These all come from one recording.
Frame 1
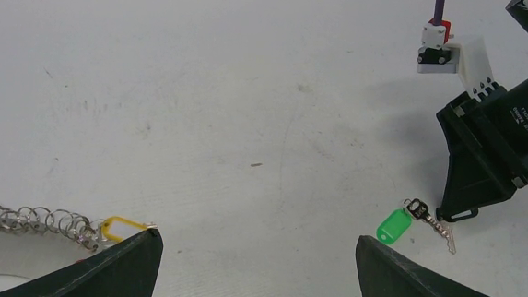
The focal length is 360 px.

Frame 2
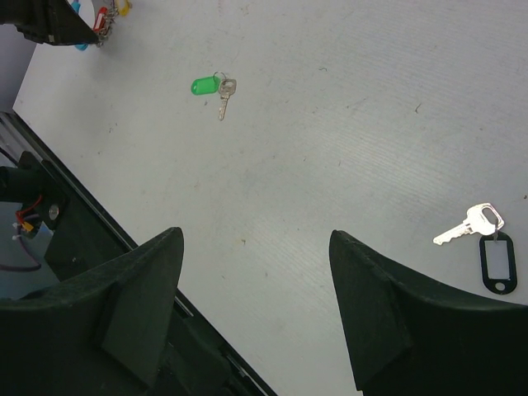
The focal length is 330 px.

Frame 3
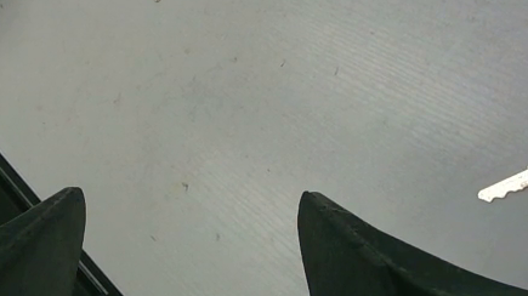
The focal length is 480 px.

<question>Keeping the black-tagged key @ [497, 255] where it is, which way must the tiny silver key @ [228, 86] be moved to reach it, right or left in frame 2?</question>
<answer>Right.</answer>
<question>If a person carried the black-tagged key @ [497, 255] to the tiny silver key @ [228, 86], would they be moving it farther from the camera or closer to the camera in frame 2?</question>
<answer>Farther.</answer>
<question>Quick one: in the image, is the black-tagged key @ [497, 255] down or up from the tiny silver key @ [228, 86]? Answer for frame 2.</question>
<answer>Down.</answer>
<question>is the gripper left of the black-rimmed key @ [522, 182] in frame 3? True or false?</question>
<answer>True.</answer>
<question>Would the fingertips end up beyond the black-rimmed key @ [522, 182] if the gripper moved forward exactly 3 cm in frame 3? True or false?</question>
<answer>False.</answer>
